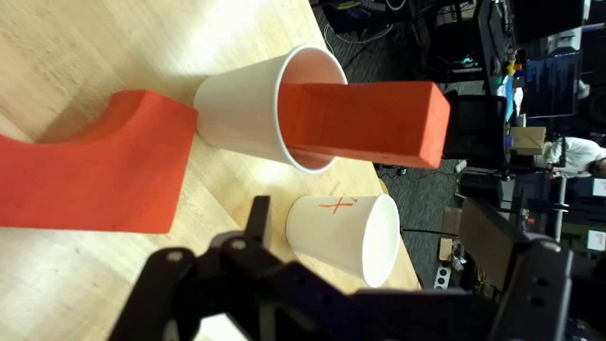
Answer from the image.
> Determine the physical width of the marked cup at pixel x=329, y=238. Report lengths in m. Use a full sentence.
In reality, the marked cup at pixel x=329, y=238 is 0.07 metres wide.
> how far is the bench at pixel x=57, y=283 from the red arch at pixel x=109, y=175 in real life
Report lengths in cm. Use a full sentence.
The distance from the red arch at pixel x=109, y=175 to the bench at pixel x=57, y=283 is 7 centimetres.
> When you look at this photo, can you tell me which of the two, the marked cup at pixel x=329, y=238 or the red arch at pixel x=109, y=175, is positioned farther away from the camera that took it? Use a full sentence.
From the camera's viewpoint, the farther of the marked cup at pixel x=329, y=238 and the red arch at pixel x=109, y=175 is the marked cup.
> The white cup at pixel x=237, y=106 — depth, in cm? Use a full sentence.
The white cup at pixel x=237, y=106 is at a depth of 21 centimetres.
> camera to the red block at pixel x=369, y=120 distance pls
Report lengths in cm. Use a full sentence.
Seen from the camera, the red block at pixel x=369, y=120 lies at a depth of 18 centimetres.
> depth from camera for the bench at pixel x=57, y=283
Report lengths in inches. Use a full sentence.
From the lens, the bench at pixel x=57, y=283 is about 8 inches away.
